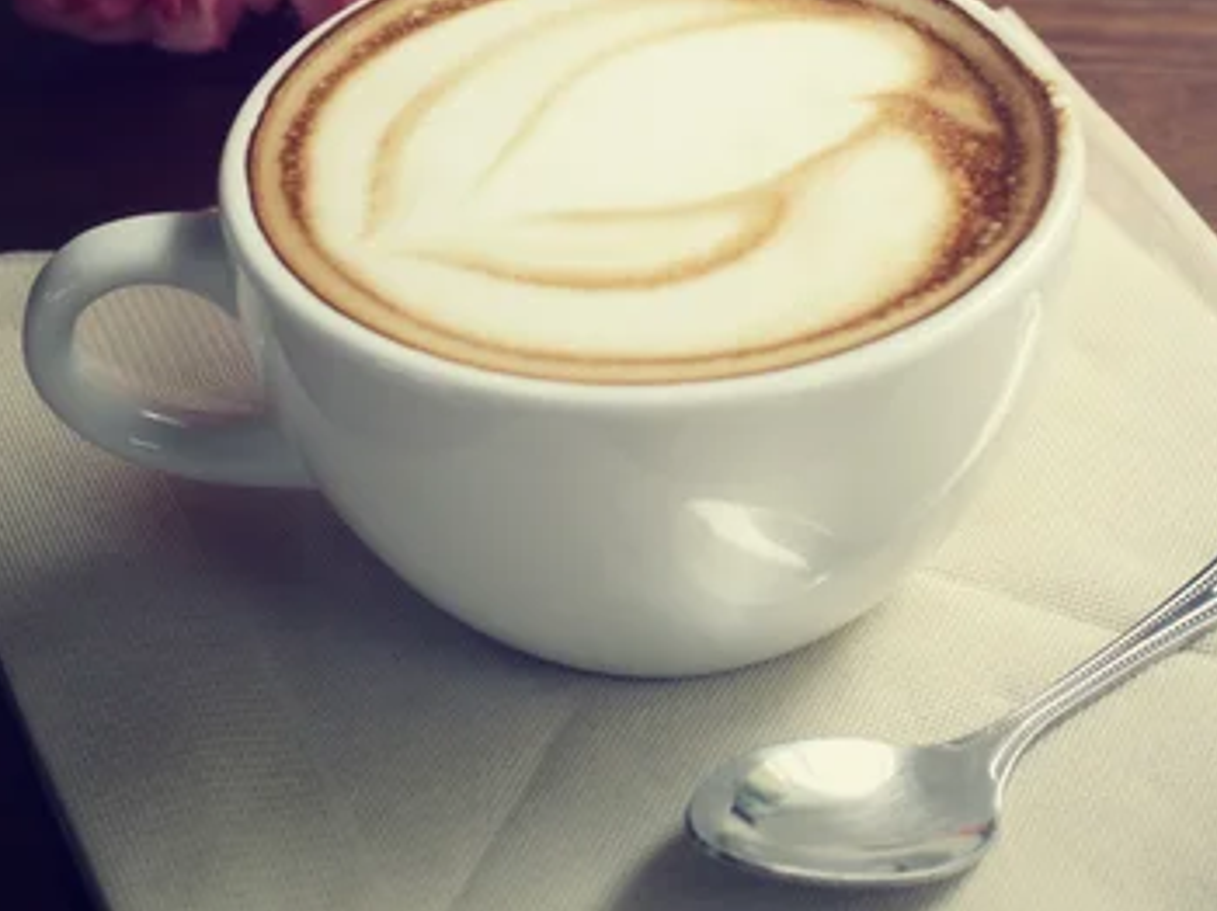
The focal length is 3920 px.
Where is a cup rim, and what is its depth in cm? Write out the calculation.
Position in the image: (686, 387)
Edges: (234, 248), (1076, 206)
Size in the image = sqrt((1076 - 234)^2 + (248 - 206)^2) = 843 px
Physical size ≈ 9.6 cm
Depth = focal length * physical size / size in the image = 3920 * 9.6 / 843 = 44.6 cm
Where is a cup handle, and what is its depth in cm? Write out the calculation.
Position in the image: (113, 408)
Edges: (78, 238), (227, 485)
Size in the image = sqrt((227 - 78)^2 + (485 - 238)^2) = 288 px
Physical size ≈ 3.6 cm
Depth = focal length * physical size / size in the image = 3920 * 3.6 / 288 = 49.0 cm
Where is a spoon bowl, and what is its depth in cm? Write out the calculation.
Position in the image: (850, 811)
Edges: (686, 815), (999, 804)
Size in the image = sqrt((999 - 686)^2 + (815 - 804)^2) = 313 px
Physical size ≈ 3.6 cm
Depth = focal length * physical size / size in the image = 3920 * 3.6 / 313 = 45.1 cm
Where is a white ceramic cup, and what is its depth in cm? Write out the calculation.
Position in the image: (578, 460)
Edges: (36, 377), (975, 471)
Size in the image = sqrt((975 - 36)^2 + (471 - 377)^2) = 944 px
Physical size ≈ 10.8 cm
Depth = focal length * physical size / size in the image = 3920 * 10.8 / 944 = 44.8 cm
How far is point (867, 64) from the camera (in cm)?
50.0
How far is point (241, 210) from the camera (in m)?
0.467
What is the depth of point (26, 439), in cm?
52.3
